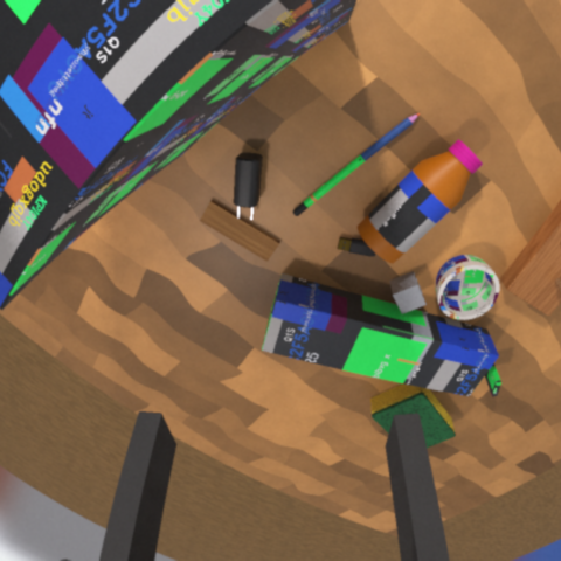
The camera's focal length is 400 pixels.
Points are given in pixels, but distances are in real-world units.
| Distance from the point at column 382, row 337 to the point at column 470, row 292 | 0.113 m |
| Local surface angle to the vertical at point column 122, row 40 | 90 deg |
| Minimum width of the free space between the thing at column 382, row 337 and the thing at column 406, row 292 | 0.006 m |
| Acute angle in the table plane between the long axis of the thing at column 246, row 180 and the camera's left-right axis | 85 deg |
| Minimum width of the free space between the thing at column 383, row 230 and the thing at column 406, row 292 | 0.035 m |
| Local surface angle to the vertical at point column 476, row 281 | 89 deg |
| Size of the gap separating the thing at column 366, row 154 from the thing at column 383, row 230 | 0.030 m |
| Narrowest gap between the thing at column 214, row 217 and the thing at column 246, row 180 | 0.007 m |
